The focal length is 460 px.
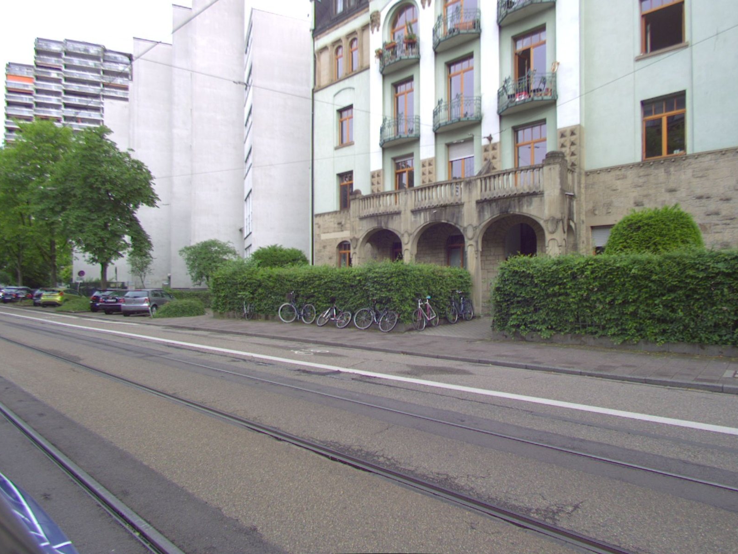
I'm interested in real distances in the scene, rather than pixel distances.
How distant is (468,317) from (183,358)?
9.95 metres

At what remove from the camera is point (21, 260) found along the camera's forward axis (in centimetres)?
5126

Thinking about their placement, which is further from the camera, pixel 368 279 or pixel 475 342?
pixel 368 279

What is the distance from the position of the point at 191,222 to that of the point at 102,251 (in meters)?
6.92

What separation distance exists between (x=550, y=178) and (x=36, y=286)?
76.0 meters

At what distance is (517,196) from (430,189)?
367 centimetres

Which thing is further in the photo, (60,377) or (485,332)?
(485,332)

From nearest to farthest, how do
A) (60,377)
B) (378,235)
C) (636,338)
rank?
(60,377) → (636,338) → (378,235)

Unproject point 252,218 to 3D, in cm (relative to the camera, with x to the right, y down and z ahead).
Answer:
(-773, -382, 3097)

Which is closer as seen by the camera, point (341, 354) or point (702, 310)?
point (702, 310)

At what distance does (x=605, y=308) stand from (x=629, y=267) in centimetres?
99

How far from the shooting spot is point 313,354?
11.0 m

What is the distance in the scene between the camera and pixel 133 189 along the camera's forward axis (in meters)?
30.9

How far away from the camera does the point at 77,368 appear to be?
9.07m

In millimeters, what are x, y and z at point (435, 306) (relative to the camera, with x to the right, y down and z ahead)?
(2192, 934, 15024)

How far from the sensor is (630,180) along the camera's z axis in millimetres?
14903

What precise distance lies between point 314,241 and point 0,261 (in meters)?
53.9

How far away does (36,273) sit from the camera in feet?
220

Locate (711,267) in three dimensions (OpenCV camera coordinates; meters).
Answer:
(6.59, -0.16, 8.58)

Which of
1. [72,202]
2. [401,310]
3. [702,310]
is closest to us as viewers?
[702,310]

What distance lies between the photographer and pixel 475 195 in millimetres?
16665

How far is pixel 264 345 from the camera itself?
42.6ft

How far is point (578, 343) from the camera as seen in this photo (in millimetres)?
10248
